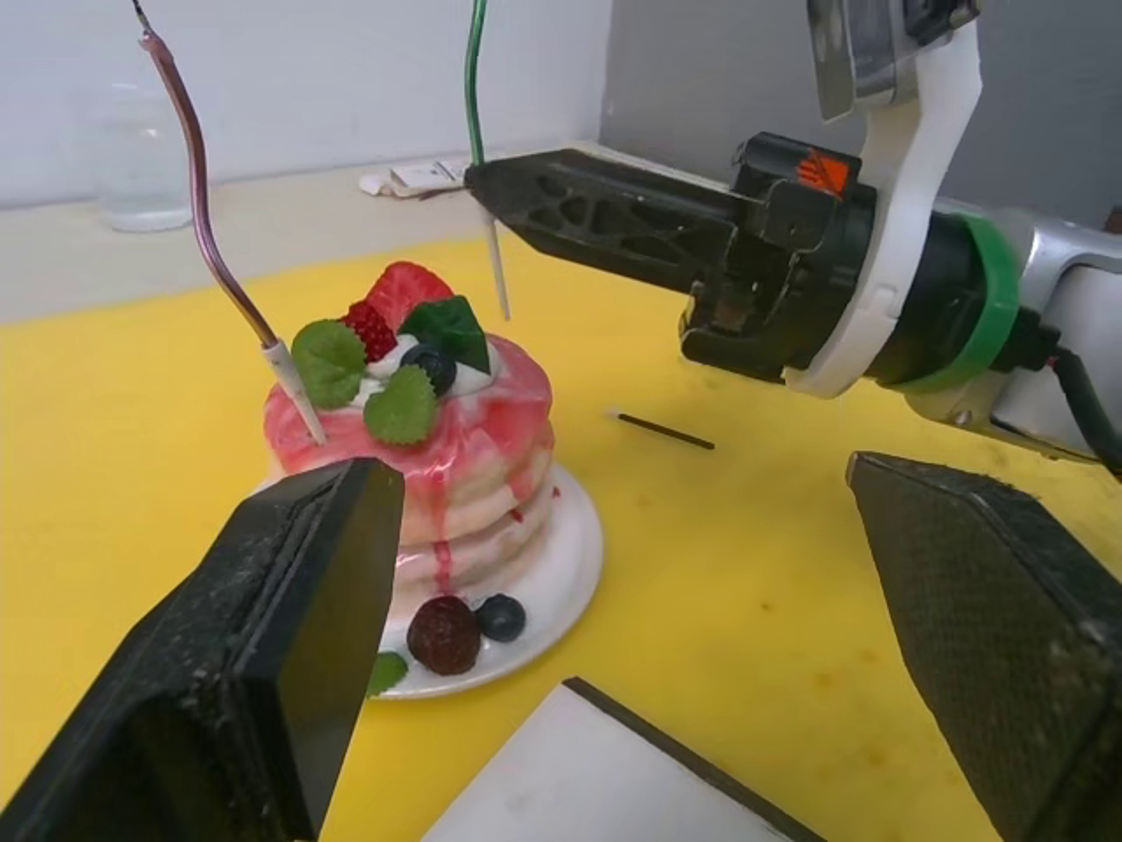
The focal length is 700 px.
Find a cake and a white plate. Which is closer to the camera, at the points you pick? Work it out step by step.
Cake: at (414, 390), depth ≈ 17.2 cm
White plate: at (554, 592), depth ≈ 21.0 cm
Compare the depths: 17.2 < 21.0
Closer: cake
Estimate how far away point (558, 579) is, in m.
0.213
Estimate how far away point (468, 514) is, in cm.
18.6
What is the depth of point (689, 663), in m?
0.206
